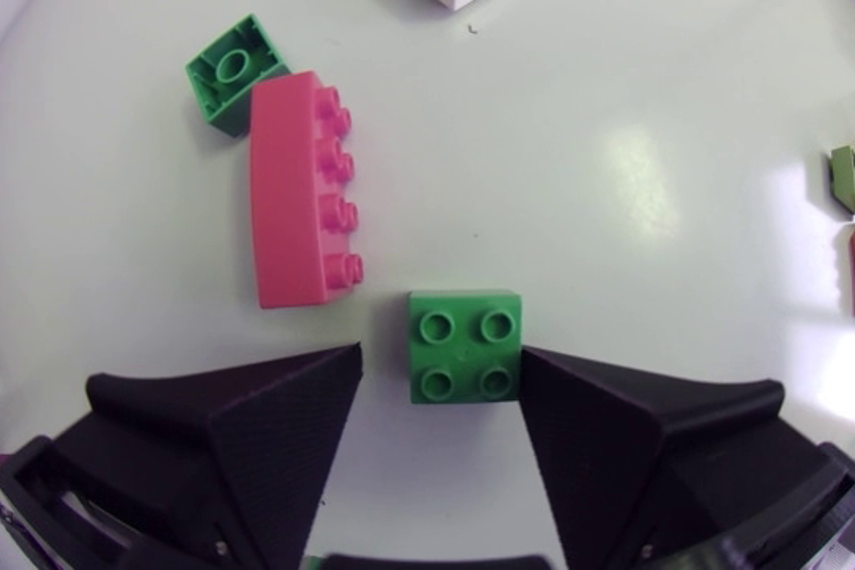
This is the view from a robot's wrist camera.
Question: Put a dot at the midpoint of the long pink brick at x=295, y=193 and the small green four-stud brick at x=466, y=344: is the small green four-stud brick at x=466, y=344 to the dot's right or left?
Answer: Right.

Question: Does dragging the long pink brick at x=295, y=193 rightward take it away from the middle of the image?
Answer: No.

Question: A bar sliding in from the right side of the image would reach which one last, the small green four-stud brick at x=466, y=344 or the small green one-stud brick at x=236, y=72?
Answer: The small green one-stud brick.

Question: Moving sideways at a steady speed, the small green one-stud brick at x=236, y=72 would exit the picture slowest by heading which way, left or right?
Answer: Right.

